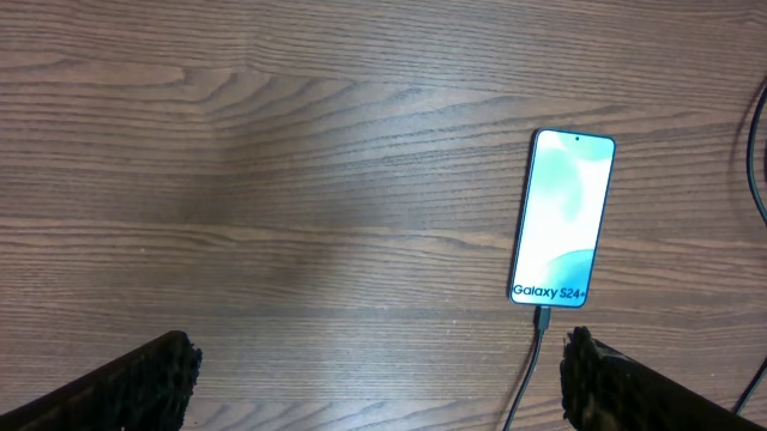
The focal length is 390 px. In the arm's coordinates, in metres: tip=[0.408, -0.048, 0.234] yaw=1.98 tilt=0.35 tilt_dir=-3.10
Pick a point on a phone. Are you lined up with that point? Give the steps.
Phone: pixel (573, 156)
Spot straight below the gripper: (346, 219)
Gap right in the picture: about 0.196 m
Gap up in the picture: about 0.055 m
Picture right, in the arm's axes = (cos(yaw), sin(yaw)) = (cos(1.98), sin(1.98)) = (-0.398, 0.917)
Picture up, in the arm's axes = (-sin(yaw), cos(yaw)) = (-0.917, -0.398)
Move = gap right * picture right + gap up * picture up = 0.196 * (-0.398, 0.917) + 0.055 * (-0.917, -0.398) = (-0.128, 0.158) m
Goal = tip + move = (0.408, -0.048) + (-0.128, 0.158) = (0.280, 0.110) m
Distance to move = sqrt((-0.128)^2 + 0.158^2) = 0.203 m
Lined up (within 0.02 m)? 0.203 >= 0.02, so no
